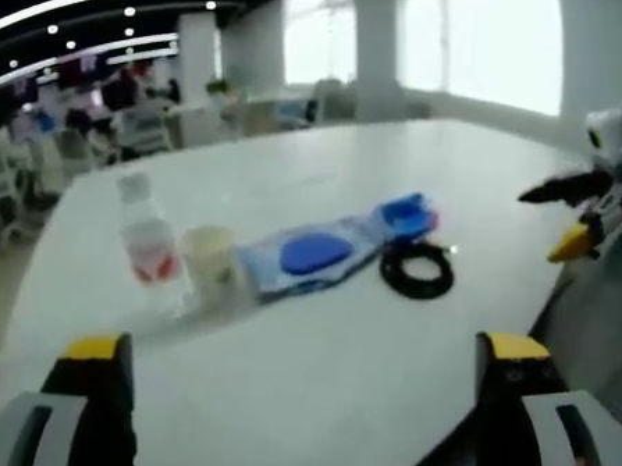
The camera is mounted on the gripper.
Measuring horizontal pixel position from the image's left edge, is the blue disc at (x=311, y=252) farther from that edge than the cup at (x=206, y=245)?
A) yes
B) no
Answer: A
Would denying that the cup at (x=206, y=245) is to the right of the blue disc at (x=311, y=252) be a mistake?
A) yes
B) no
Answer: B
